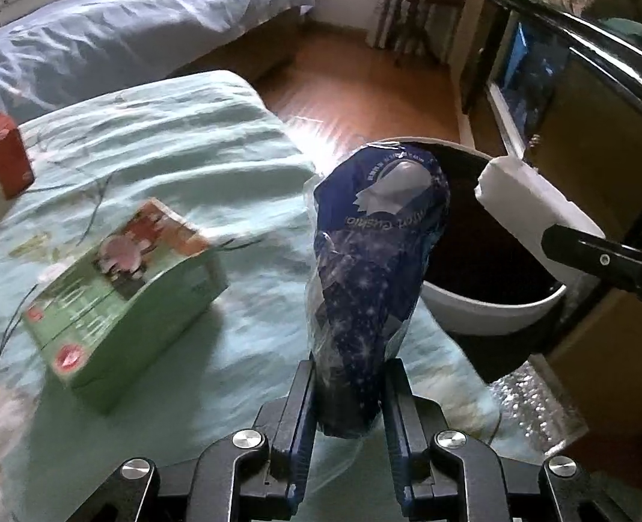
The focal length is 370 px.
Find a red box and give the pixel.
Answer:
(3, 154)

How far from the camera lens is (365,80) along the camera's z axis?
1.68 metres

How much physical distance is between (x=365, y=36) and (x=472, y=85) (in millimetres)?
1496

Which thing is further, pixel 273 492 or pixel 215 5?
pixel 215 5

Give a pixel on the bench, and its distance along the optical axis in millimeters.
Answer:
(172, 146), 247 millimeters

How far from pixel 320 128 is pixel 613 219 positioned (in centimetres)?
108.8

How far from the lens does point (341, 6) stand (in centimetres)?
211.8

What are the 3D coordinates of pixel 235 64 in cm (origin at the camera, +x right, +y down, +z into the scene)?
(-30.0, -66.9, 112.2)

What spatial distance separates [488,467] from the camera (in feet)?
0.20

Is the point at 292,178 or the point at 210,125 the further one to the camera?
the point at 210,125

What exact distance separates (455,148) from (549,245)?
199mm

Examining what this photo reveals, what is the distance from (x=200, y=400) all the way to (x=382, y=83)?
1.82 m

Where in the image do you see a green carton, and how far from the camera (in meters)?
(124, 295), 0.133 meters

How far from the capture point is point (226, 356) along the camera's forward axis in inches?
5.92

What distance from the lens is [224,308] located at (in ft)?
0.55

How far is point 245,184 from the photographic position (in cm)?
22.5

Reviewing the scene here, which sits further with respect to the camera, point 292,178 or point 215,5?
point 215,5

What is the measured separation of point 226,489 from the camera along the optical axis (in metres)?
0.06

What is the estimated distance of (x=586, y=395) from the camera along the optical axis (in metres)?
0.39

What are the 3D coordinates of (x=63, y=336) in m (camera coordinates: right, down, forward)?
(-0.099, 0.027, 0.115)

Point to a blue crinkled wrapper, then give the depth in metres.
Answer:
(379, 266), 0.101 metres
